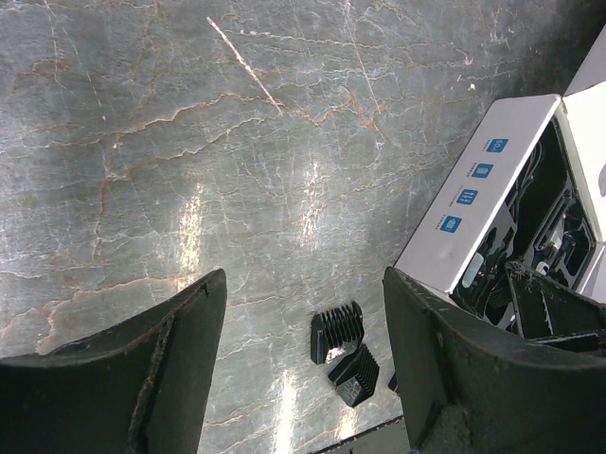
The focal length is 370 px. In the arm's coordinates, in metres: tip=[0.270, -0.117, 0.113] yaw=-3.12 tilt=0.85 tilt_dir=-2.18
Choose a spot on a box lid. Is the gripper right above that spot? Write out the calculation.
Box lid: pixel (583, 99)
Going straight down, the gripper lands at: (213, 226)
Offset right in the picture ≈ 0.336 m
Offset up in the picture ≈ 0.091 m
Picture right, in the arm's axes = (cos(yaw), sin(yaw)) = (cos(-3.12), sin(-3.12)) = (-1.000, -0.022)
Picture up, in the arm's axes = (-sin(yaw), cos(yaw)) = (0.022, -1.000)
Move = offset right × picture right + offset up × picture up = 0.336 × (-1.000, -0.022) + 0.091 × (0.022, -1.000) = (-0.334, -0.098) m
Target = tip + move = (0.270, -0.117) + (-0.334, -0.098) = (-0.064, -0.215) m
Distance to move = √((-0.334)² + (-0.098)²) = 0.348 m
Lined up (within 0.02 m)? 0.348 ≥ 0.02, so no
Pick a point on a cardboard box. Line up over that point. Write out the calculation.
Cardboard box: pixel (440, 250)
Going straight down, the gripper lands at: (213, 226)
Offset right in the picture ≈ 0.182 m
Offset up in the picture ≈ -0.037 m
Picture right, in the arm's axes = (cos(yaw), sin(yaw)) = (cos(-3.12), sin(-3.12)) = (-1.000, -0.022)
Picture up, in the arm's axes = (-sin(yaw), cos(yaw)) = (0.022, -1.000)
Move = offset right × picture right + offset up × picture up = 0.182 × (-1.000, -0.022) + (-0.037) × (0.022, -1.000) = (-0.183, 0.033) m
Target = tip + move = (0.270, -0.117) + (-0.183, 0.033) = (0.087, -0.084) m
Distance to move = √((-0.183)² + 0.033²) = 0.186 m
Already lined up (within 0.02 m)? 0.186 ≥ 0.02, so no
